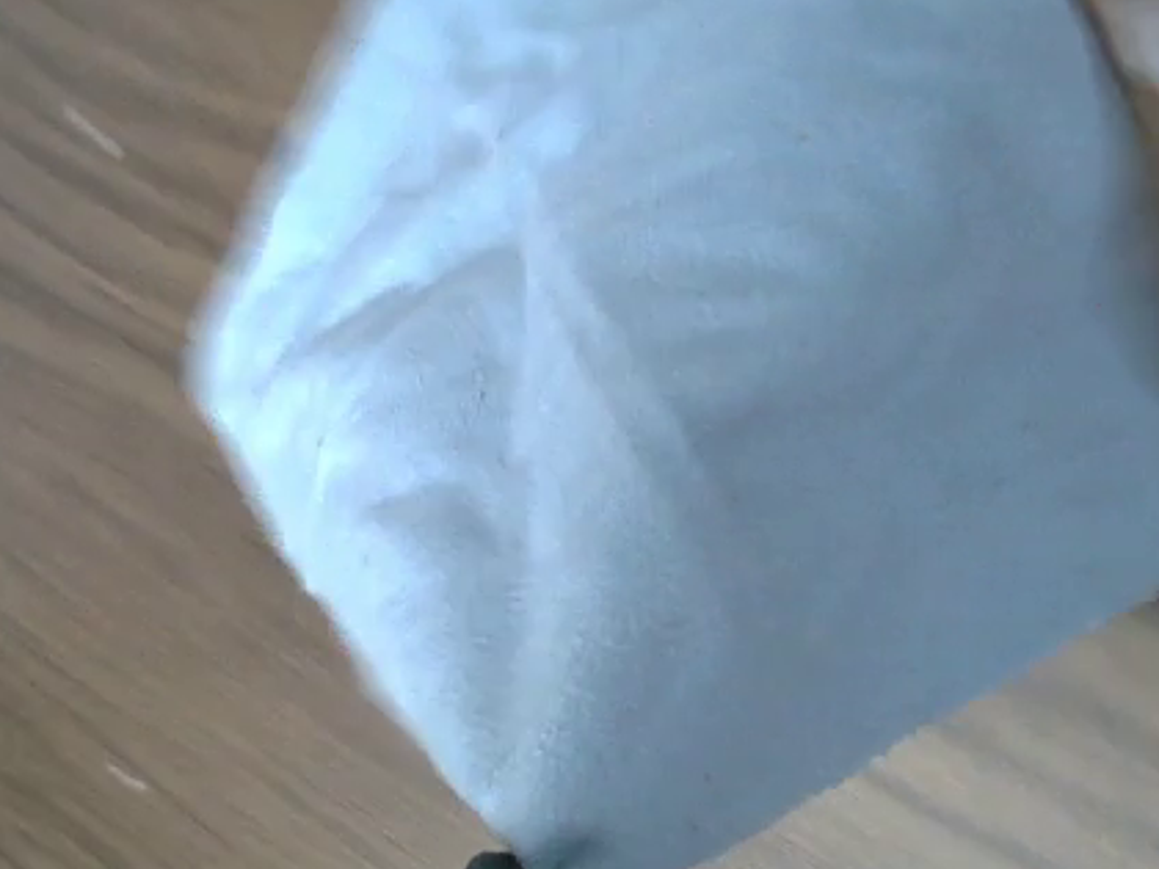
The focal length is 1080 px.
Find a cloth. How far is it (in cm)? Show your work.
Position in the image: (696, 371)
Endpoints: (277, 538), (1096, 52)
Apparent span = sqrt((1096 - 277)^2 + (538 - 52)^2) = 952 px
Real span ≈ 13.8 cm
Depth = focal length * real span / apparent span = 1080 * 13.8 / 952 = 15.7 cm
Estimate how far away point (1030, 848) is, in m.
0.137
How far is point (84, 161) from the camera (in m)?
0.196
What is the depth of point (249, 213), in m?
0.179
